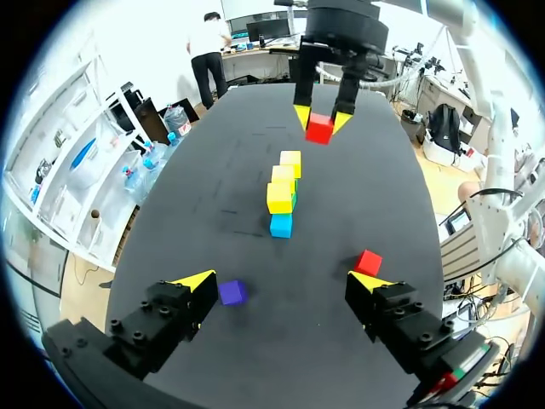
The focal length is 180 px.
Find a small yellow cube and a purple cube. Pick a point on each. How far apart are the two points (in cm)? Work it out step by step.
Small yellow cube: at (283, 172), depth ≈ 24.3 cm
Purple cube: at (232, 290), depth ≈ 22.4 cm
Difference across the image ≈ 17.7 cm
Depth difference = 24.3 - 22.4 = 1.9 cm
Total distance = √(difference across the image² + depth difference²) = √(17.7² + 1.9²) = 17.8 cm
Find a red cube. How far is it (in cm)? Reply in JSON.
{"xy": [368, 266], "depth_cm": 22.2}
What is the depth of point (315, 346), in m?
0.196
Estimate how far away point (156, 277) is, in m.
0.264
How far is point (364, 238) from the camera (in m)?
0.274
